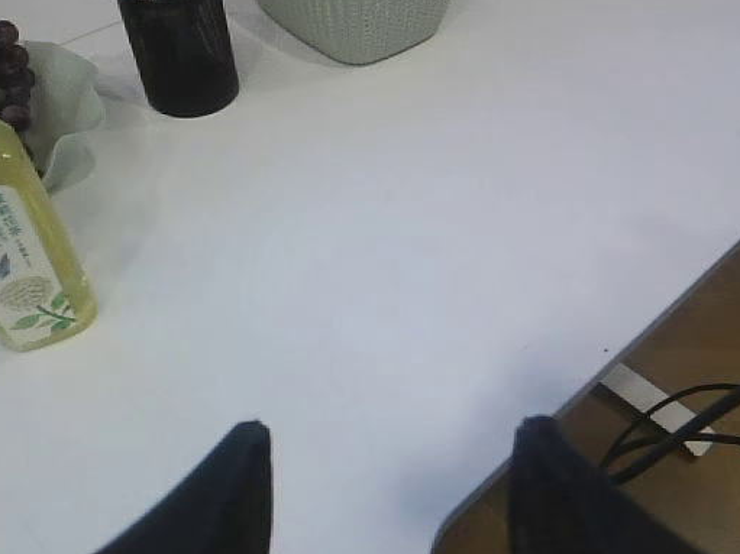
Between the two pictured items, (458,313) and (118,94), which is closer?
(458,313)

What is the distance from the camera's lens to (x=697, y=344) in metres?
1.384

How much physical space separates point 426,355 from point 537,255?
11.5cm

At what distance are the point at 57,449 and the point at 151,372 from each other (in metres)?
0.065

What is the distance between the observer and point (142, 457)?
0.395 m

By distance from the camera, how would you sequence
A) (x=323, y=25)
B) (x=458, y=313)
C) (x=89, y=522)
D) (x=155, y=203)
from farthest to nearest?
(x=323, y=25), (x=155, y=203), (x=458, y=313), (x=89, y=522)

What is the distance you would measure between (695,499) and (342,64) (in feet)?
3.092

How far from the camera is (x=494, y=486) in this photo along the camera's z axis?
390 millimetres

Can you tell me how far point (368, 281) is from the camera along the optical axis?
47.7 cm

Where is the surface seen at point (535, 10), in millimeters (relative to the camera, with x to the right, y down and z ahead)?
(164, -265, 713)

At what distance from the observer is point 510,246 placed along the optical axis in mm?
495

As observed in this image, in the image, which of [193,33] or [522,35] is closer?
[193,33]

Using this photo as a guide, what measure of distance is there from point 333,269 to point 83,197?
0.678ft

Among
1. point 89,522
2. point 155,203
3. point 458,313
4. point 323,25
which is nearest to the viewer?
point 89,522

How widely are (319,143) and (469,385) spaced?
0.255m

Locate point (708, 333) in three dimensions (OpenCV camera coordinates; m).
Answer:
(0.666, 0.111, 1.401)

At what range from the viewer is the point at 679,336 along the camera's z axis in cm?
139.8

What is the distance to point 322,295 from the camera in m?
0.469

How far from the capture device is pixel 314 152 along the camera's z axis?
57.2cm

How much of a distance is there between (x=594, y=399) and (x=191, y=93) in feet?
3.178

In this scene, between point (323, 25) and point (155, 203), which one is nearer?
point (155, 203)

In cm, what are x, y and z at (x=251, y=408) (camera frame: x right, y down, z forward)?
(-6.9, 7.7, 41.4)

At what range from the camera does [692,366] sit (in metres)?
1.351
